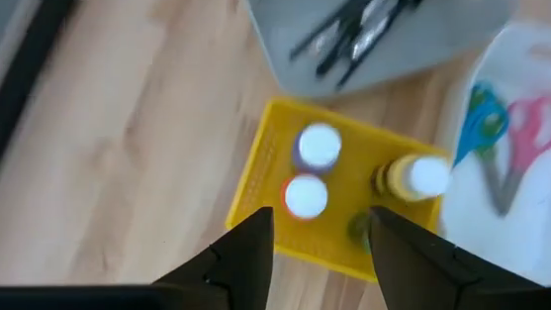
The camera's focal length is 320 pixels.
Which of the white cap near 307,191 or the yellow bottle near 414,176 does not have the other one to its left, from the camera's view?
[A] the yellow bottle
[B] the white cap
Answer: [B]
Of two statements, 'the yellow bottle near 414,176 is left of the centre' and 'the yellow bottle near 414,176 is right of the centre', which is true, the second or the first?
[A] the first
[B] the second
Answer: [B]
